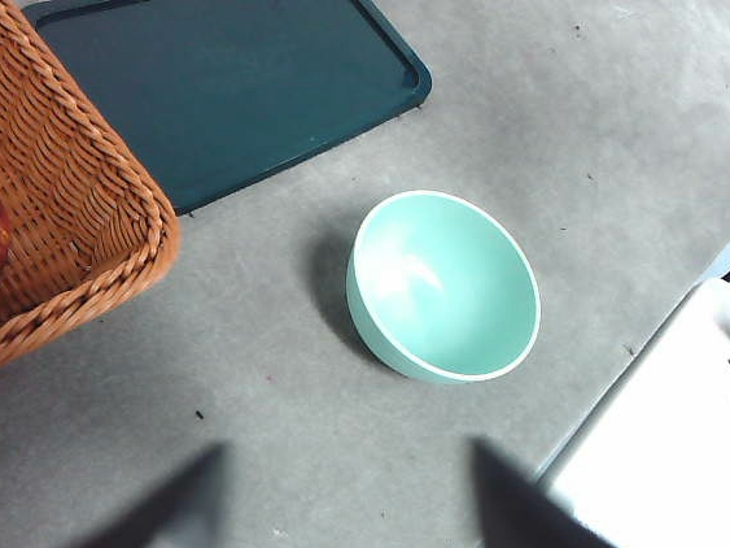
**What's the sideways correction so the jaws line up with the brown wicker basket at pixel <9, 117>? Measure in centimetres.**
left by 17.6

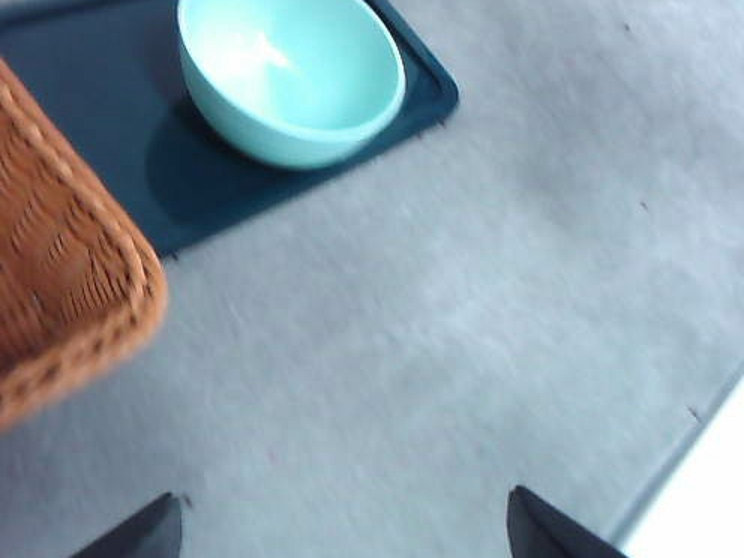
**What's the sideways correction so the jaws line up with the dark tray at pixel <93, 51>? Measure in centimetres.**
left by 13.9

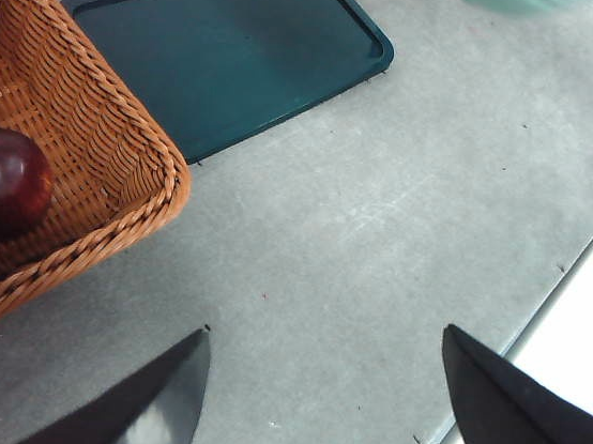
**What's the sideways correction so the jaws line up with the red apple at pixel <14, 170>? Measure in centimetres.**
left by 15.9

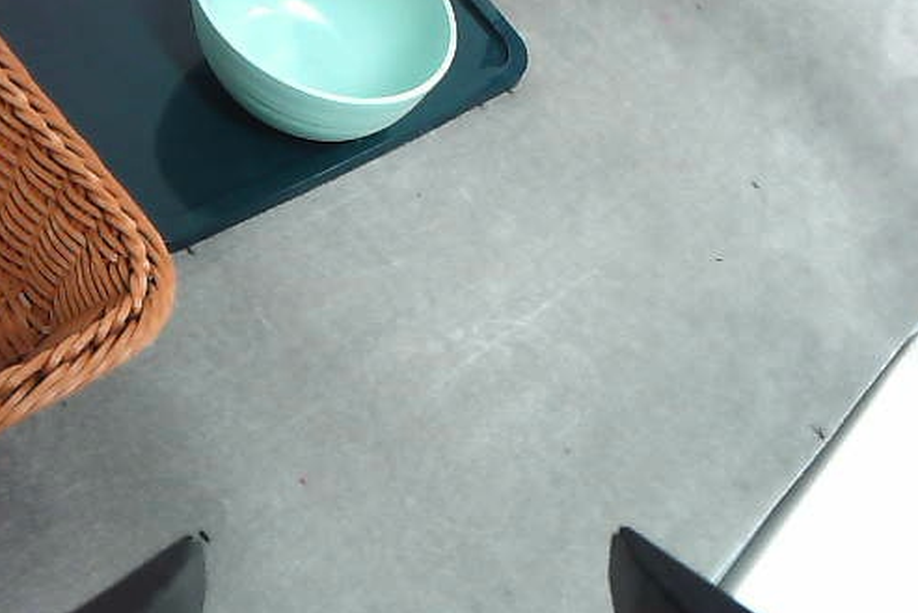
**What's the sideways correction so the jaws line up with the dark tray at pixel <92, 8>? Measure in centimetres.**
left by 14.9

